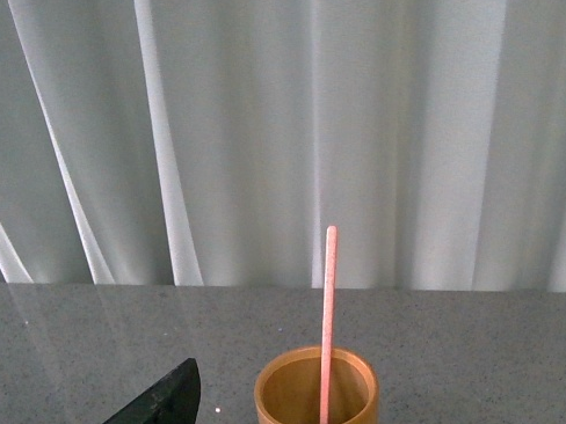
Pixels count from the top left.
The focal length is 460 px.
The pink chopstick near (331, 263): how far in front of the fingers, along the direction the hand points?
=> 0.214 metres
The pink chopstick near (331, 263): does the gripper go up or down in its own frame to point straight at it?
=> down
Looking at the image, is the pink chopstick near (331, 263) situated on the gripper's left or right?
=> left
